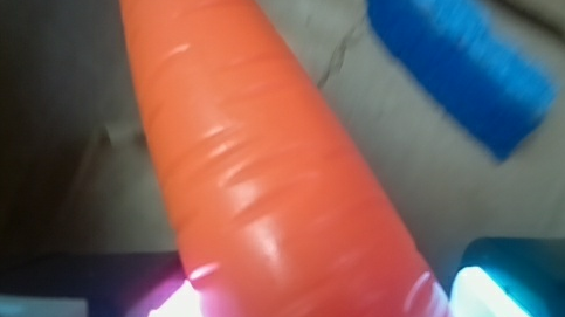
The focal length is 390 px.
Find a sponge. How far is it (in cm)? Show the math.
Location: (425, 15)
Opposite edges: (420, 82), (487, 19)
Size in pixels = sqrt((487 - 420)^2 + (82 - 19)^2) = 92 px
Real size ≈ 3.0 cm
Distance = focal length * real size / size in pixels = 390 * 3.0 / 92 = 12.7 cm
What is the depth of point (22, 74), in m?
0.123
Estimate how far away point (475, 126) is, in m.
0.130
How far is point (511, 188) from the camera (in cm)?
13.4
